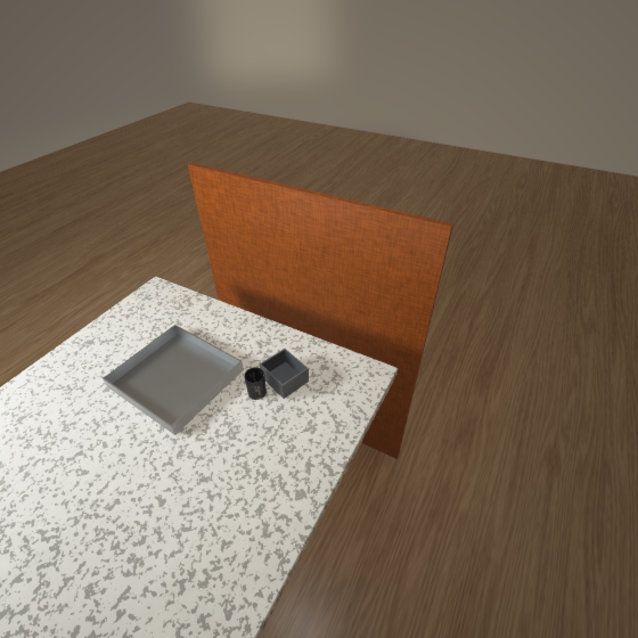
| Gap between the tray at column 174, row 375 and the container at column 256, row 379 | 5.4 cm |
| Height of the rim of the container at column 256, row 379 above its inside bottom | 6.4 cm |
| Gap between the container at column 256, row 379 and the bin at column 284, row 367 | 1.2 cm |
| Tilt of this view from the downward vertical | 48 deg |
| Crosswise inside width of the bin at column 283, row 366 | 7.4 cm |
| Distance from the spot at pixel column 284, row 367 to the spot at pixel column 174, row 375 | 28.5 cm |
